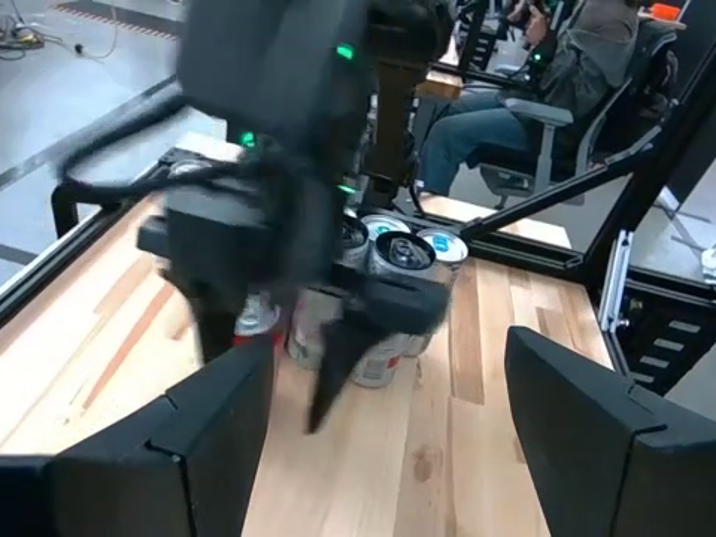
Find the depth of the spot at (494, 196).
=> About 88.3 in.
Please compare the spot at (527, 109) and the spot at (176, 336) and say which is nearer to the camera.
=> The spot at (176, 336) is closer.
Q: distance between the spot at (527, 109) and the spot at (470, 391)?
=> It's about 61.3 in.
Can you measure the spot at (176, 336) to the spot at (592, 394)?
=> About 21.2 in apart.
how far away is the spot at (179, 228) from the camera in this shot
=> Its depth is about 8.2 in.
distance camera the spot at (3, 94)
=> It's about 116.4 in away.
